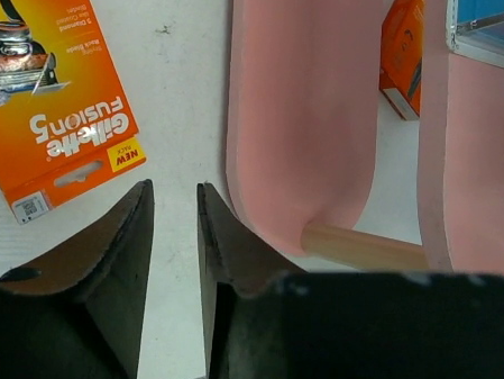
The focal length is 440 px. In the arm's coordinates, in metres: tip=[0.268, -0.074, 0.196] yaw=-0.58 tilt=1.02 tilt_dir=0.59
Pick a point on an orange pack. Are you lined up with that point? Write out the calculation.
Orange pack: at (402, 32)
Where the gripper would land, going straight down: (54, 167)
Offset right in the image ≈ 0.373 m
Offset up in the image ≈ 0.141 m
Image right, in the arm's axes = (cos(yaw), sin(yaw)) = (cos(-0.58), sin(-0.58)) = (0.836, -0.548)
Image up, in the arm's axes = (-sin(yaw), cos(yaw)) = (0.548, 0.836)
Move = offset right * image right + offset up * image up = 0.373 * (0.836, -0.548) + 0.141 * (0.548, 0.836) = (0.389, -0.087) m
Target = tip + move = (0.268, -0.074) + (0.389, -0.087) = (0.657, -0.161) m
Distance to move = sqrt(0.389^2 + (-0.087)^2) = 0.399 m
Lined up (within 0.02 m)? 0.399 >= 0.02, so no
